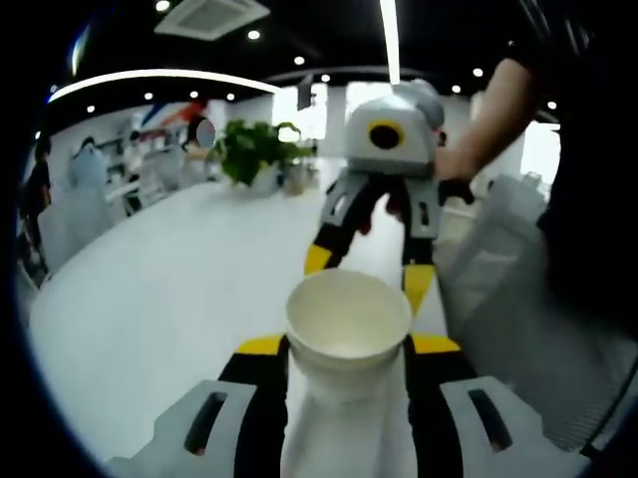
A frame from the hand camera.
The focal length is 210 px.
**Give me the range from the camera to the point at [437, 183].**
Estimated at 174 millimetres.

**Along the viewing direction, how far away is the point at [473, 95]?**
That's 3350 millimetres.

**For this image, determine the depth of the point at [419, 287].**
Looks like 139 millimetres.

